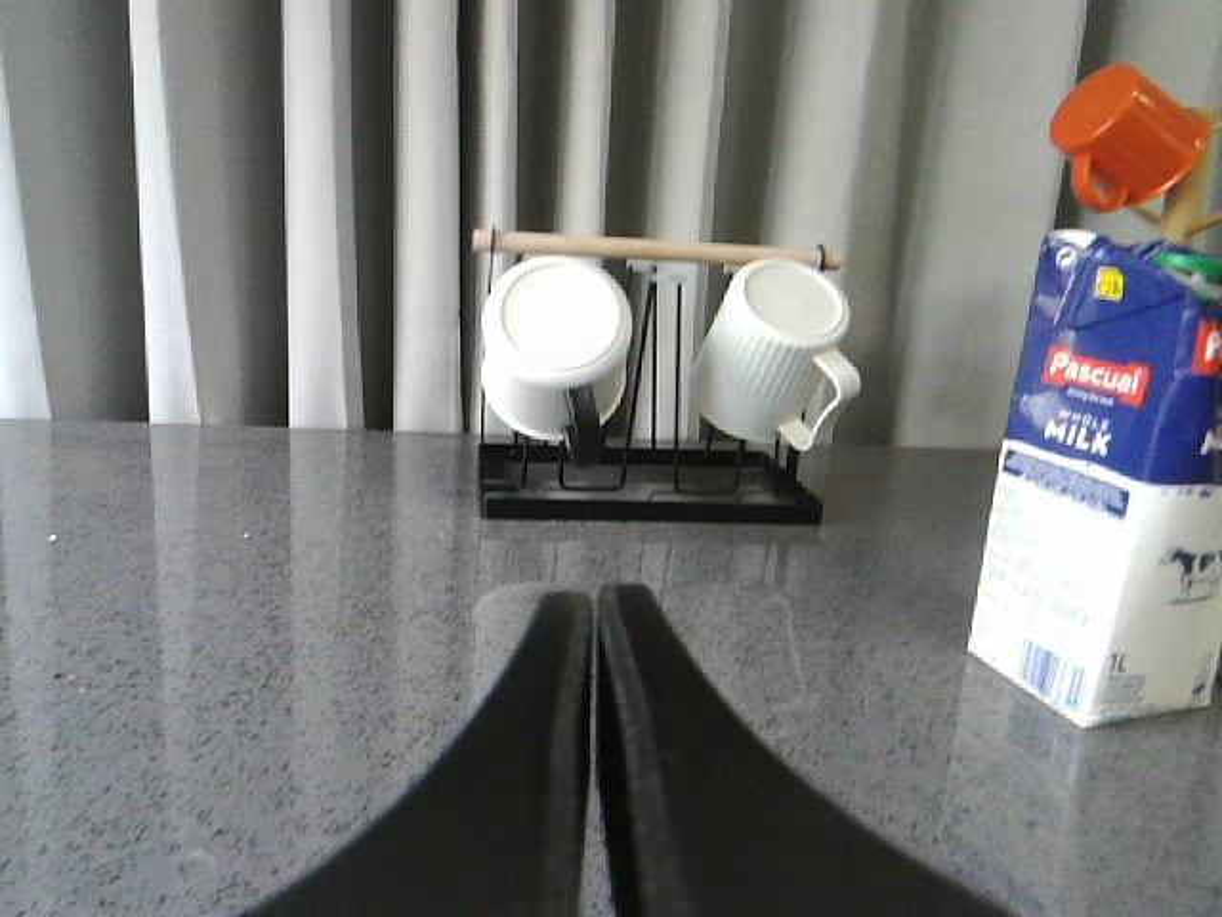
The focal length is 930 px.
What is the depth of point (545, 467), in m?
0.692
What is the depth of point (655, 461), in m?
0.712
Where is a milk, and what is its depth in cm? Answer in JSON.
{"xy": [1108, 497], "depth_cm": 38.2}
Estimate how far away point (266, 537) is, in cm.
53.2
